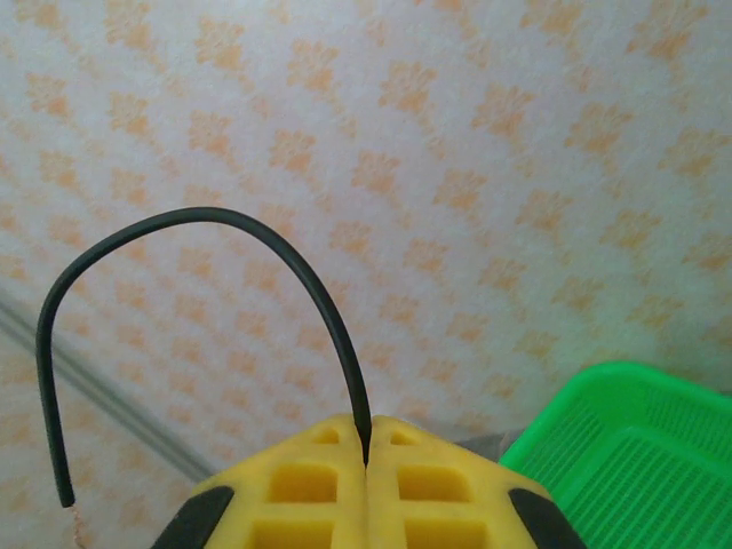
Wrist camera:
Query: Looking at this photo, what's the depth of the spot at (189, 351)? (Unit: centimeters)
Result: 71.8
Query: I want to know how far the spot at (211, 120) is from the camera. (Unit: centimeters)
Result: 48.4
Query: From the camera's point of view, is the spot at (591, 29) or the spot at (172, 204) farther away?
Result: spot at (172, 204)
Query: What's the distance from my viewpoint to the spot at (650, 78)? (Unit: centimeters)
Result: 39.4
